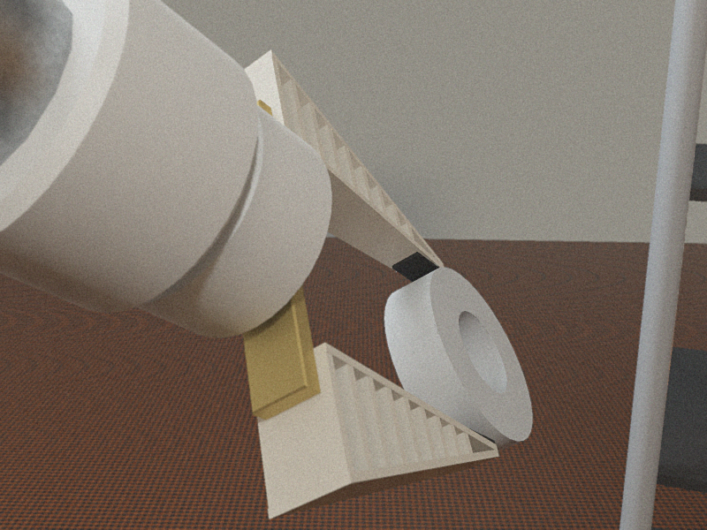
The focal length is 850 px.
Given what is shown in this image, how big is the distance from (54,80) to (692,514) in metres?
1.843

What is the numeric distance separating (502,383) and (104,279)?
0.583 feet

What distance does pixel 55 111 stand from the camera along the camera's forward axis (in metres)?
0.155

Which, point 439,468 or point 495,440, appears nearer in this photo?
point 439,468

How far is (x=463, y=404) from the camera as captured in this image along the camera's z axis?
27.6cm

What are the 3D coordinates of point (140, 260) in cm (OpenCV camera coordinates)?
(-4.3, -0.1, 17.2)

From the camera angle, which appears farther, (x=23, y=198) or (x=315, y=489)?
(x=315, y=489)

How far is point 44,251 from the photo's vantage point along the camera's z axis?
0.163 metres

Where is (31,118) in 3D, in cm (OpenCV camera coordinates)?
(-5.9, -2.7, 15.6)

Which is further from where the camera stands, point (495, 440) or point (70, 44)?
point (495, 440)

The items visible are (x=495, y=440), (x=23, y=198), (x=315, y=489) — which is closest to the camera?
(x=23, y=198)

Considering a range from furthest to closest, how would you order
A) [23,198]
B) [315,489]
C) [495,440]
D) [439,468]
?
[495,440] → [439,468] → [315,489] → [23,198]

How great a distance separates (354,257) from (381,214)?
3.494m

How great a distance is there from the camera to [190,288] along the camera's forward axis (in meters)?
0.190

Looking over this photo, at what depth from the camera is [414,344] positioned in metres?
0.282

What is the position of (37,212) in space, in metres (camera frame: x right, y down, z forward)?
(-0.057, -0.010, 0.155)

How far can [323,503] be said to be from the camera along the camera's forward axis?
0.694 feet

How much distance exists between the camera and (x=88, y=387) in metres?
2.340

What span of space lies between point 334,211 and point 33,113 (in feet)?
0.446

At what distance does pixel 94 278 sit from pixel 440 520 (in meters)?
1.639

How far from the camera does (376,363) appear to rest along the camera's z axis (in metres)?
2.544

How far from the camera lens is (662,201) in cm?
56.1

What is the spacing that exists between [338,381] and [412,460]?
32 millimetres
